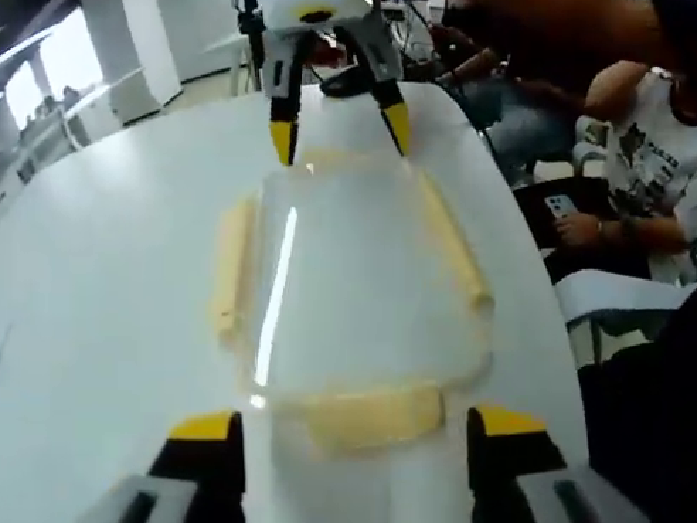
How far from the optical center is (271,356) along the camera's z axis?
0.159 metres

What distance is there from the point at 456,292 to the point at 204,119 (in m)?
0.450

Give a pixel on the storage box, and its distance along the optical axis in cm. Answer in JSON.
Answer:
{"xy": [356, 277], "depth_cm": 19.0}

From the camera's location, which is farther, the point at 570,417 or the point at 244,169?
the point at 244,169

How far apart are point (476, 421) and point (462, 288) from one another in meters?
0.099

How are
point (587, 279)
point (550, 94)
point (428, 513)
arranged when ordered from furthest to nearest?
point (550, 94) > point (587, 279) > point (428, 513)

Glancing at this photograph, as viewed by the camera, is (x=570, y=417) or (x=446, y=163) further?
(x=446, y=163)

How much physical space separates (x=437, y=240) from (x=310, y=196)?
0.359 ft

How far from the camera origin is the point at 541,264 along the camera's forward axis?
187 mm

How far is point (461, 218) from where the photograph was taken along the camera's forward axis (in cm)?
21.9

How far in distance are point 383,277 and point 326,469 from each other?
119 millimetres

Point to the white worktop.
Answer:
[78, 318]

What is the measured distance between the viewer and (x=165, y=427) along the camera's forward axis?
0.131m

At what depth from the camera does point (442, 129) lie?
0.315 meters

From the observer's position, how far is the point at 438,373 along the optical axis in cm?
14.7

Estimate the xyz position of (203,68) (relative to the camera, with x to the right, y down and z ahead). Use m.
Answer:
(-2.263, -3.035, 3.530)

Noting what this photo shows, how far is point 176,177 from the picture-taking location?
294mm

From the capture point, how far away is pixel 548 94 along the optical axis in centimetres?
73.7

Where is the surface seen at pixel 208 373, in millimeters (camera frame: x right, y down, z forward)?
(-83, 65, 153)
